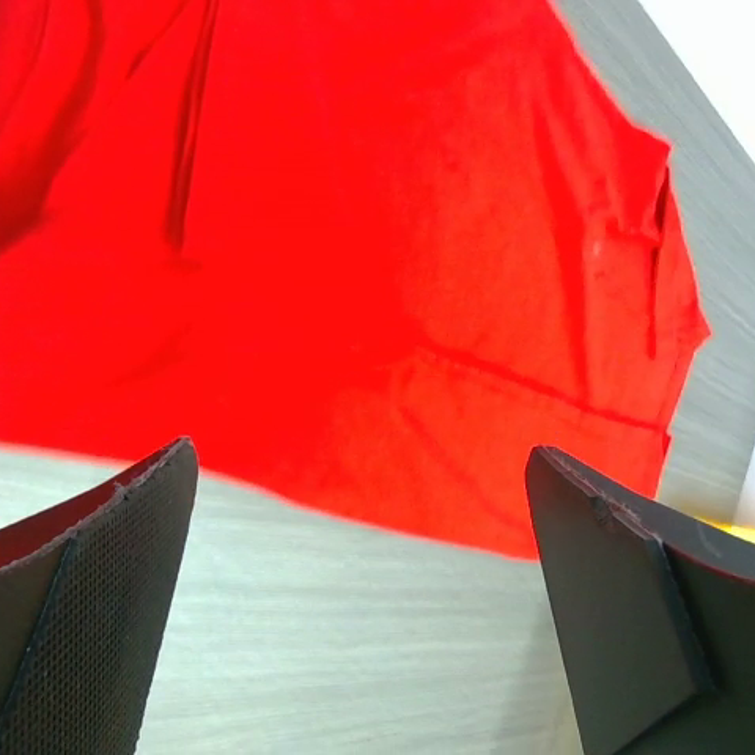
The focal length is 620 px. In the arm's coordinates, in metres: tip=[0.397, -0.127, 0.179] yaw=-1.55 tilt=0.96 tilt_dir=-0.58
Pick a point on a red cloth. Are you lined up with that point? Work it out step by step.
Red cloth: pixel (356, 244)
Spot straight below the gripper: (141, 383)
Offset right in the picture ≈ 0.116 m
Offset up in the picture ≈ 0.066 m
Picture right, in the arm's axes = (cos(yaw), sin(yaw)) = (cos(-1.55), sin(-1.55)) = (0.021, -1.000)
Picture up, in the arm's axes = (-sin(yaw), cos(yaw)) = (1.000, 0.021)
Move = offset right × picture right + offset up × picture up = 0.116 × (0.021, -1.000) + 0.066 × (1.000, 0.021) = (0.068, -0.115) m
Target = tip + move = (0.397, -0.127) + (0.068, -0.115) = (0.465, -0.242) m
Distance to move = √(0.068² + (-0.115)²) = 0.134 m
Lined up (within 0.02 m)? 0.134 ≥ 0.02, so no
